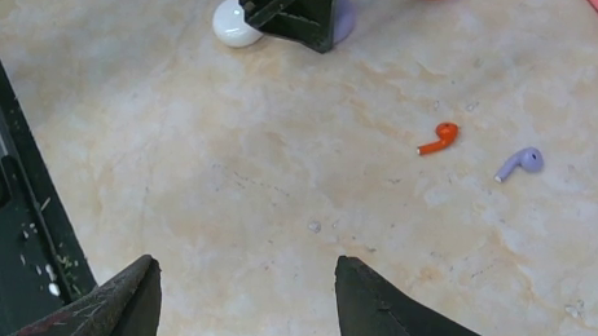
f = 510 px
Operator: Does the lavender earbud @ (x=530, y=159) lie left or right of the jaws?
Robot: right
Operator: Checking: how far is the lavender earbud @ (x=530, y=159) from my camera right now? Measure in inches.
Robot: 13.3
